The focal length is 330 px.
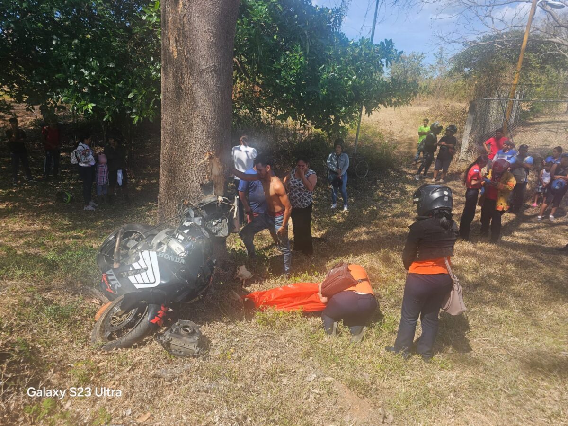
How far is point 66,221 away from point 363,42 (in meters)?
7.18

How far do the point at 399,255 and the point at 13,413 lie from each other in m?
5.30

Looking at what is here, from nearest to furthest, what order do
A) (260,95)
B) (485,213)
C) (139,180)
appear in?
(485,213), (260,95), (139,180)

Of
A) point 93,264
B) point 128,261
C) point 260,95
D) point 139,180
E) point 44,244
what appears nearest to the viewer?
point 128,261

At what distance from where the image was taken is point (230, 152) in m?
4.33

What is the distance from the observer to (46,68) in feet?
21.5

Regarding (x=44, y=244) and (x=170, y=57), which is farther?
(x=44, y=244)

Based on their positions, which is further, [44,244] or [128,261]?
[44,244]

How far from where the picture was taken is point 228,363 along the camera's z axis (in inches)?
123

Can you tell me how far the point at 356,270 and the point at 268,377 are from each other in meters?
1.67

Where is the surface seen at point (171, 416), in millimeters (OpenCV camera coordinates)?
(-876, 1577, 2557)

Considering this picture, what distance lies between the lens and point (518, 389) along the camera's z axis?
10.1ft

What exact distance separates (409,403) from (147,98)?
260 inches

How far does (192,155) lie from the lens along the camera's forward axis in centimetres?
396

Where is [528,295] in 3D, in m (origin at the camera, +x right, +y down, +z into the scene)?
(3.50, 1.19, 4.73)

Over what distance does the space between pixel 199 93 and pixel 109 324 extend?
105 inches

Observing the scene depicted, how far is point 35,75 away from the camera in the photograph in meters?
6.48

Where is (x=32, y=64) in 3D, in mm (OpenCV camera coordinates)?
(-5239, -3106, 6875)

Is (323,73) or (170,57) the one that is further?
(323,73)

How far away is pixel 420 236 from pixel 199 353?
2.37 meters

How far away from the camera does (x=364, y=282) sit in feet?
12.8

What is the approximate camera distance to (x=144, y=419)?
252cm

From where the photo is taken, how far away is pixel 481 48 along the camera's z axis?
13359mm
